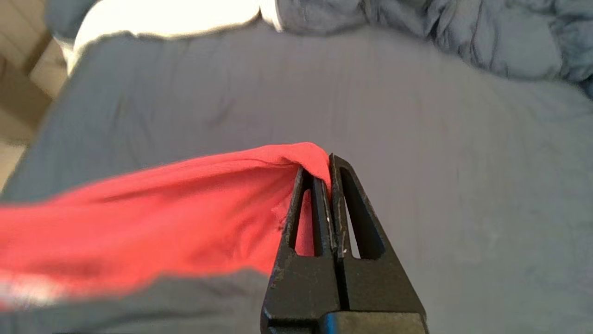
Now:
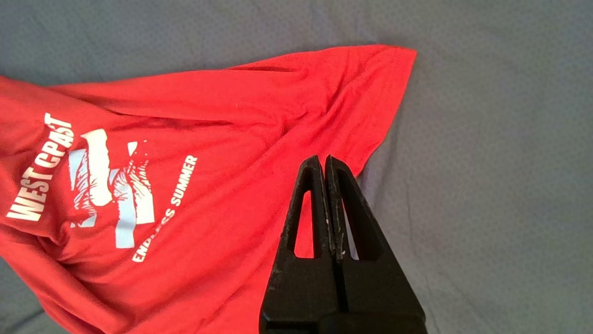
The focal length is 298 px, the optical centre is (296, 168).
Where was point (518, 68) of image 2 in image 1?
[376, 181]
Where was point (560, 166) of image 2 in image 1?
[403, 231]
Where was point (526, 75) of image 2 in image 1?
[381, 185]
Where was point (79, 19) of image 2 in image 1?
[144, 147]
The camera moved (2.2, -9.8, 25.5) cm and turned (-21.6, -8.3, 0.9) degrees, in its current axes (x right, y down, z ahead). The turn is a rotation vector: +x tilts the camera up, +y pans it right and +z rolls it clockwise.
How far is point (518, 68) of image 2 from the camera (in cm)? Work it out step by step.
Same point in image 1: (376, 181)
Lens distortion: small
Corrected for the turn = (376, 181) rotated by (21.6, 8.3, -0.9) degrees = (431, 60)
Parallax in x = 431 - 518 = -87 px
Pixels from centre = 431 - 296 = 135 px
Depth = (focal length * move right - pixels from centre * move ahead) / parallax = (298 * 2.2 - 135 * 25.5) / (-87) = (655.6 - 3442.5) / (-87) = -2786.9 / (-87) = 32.0 cm
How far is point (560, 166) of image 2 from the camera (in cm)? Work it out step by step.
Same point in image 1: (403, 231)
Lens distortion: too large to triangulate
Depth by eye: about 30.9 cm
